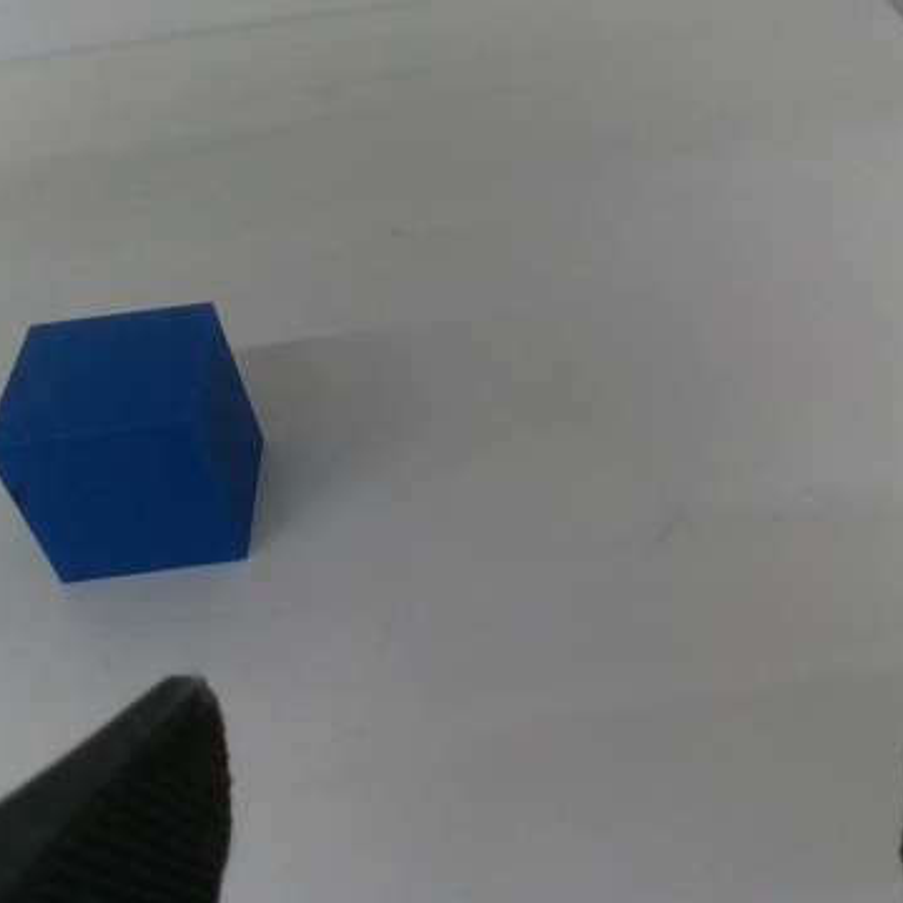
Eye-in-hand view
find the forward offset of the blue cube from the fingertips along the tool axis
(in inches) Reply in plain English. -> Roughly 6.2 inches ahead of the tips.
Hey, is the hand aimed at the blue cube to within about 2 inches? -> No
